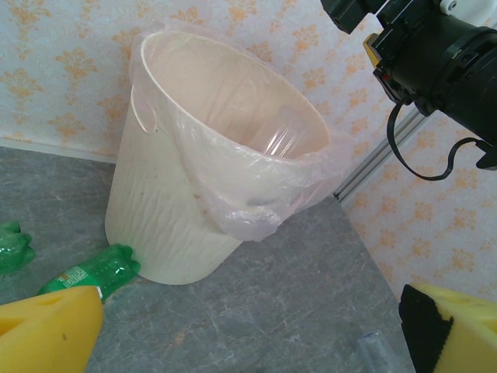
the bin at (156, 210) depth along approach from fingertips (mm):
248
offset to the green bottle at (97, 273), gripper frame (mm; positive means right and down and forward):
(-190, 193, 225)
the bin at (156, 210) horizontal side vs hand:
left
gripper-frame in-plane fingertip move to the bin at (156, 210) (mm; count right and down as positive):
(-111, 114)
